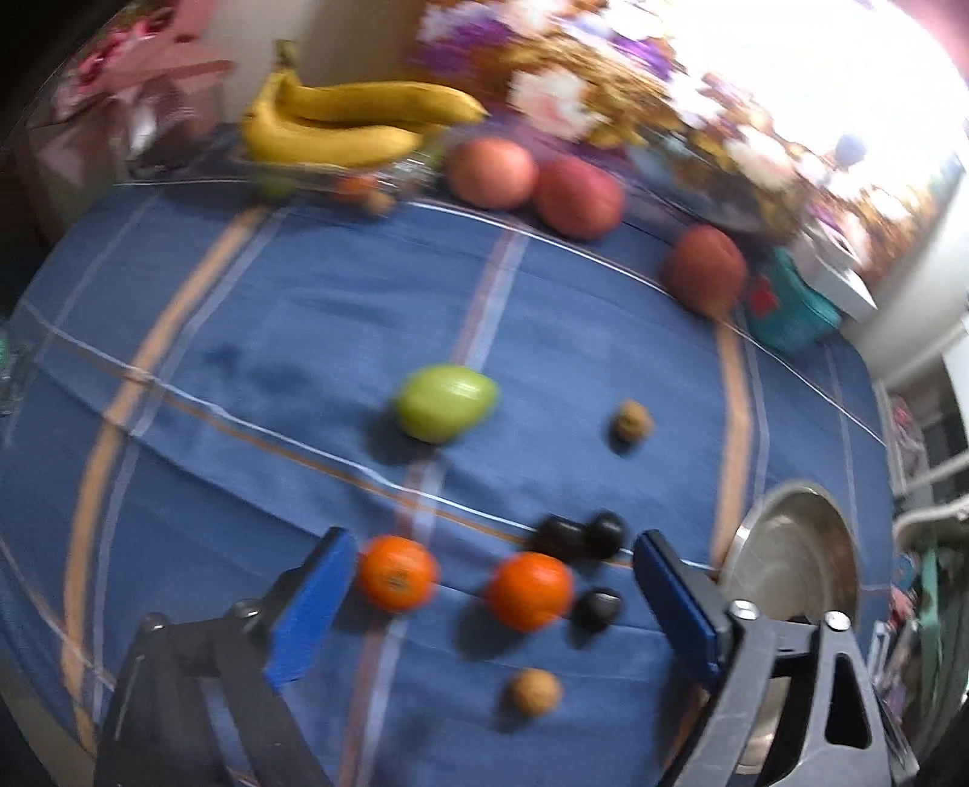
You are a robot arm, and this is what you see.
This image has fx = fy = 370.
### I'd like to know the width of the green fruit at (442,400).
[A] 5 centimetres [B] 1 centimetre [C] 3 centimetres [D] 10 centimetres
[A]

